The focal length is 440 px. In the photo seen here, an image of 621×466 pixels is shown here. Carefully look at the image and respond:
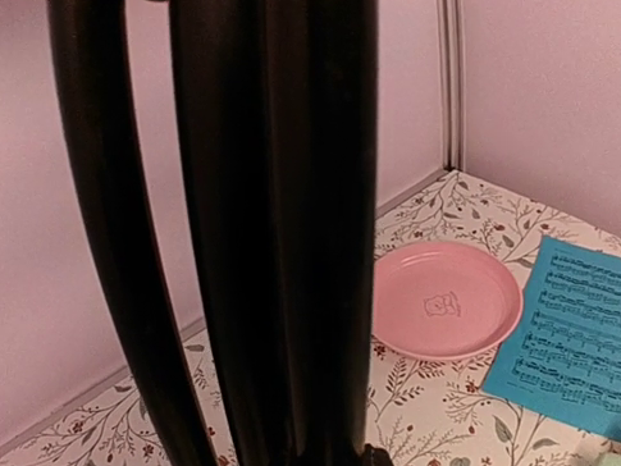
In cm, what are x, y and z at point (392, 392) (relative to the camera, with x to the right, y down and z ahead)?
(8.5, 16.6, 42.9)

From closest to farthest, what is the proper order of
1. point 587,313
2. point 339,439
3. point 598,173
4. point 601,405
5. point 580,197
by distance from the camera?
point 339,439 → point 601,405 → point 587,313 → point 598,173 → point 580,197

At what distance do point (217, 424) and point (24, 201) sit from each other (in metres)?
0.309

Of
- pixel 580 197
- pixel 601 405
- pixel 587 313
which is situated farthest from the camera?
pixel 580 197

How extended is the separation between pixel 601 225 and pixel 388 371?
1.496ft

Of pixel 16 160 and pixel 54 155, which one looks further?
pixel 54 155

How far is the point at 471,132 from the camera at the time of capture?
755mm

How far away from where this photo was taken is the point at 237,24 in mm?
50

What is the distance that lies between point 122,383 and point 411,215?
0.488 m

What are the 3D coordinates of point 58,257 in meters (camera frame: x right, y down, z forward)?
(-0.278, 0.026, 0.426)

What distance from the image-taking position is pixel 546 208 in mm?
637

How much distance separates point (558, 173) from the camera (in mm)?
639

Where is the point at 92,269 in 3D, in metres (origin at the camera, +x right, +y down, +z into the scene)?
(-0.249, 0.040, 0.456)

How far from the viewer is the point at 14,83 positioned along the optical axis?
1.102 feet

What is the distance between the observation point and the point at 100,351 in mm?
495

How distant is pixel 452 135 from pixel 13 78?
2.324 ft

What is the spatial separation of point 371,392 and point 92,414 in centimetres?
33.5

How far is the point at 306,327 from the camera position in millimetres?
60

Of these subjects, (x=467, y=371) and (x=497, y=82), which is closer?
(x=467, y=371)

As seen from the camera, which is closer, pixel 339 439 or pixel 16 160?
pixel 339 439

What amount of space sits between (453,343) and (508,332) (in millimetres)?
64

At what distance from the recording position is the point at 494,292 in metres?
0.505

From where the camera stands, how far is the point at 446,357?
42.2 centimetres
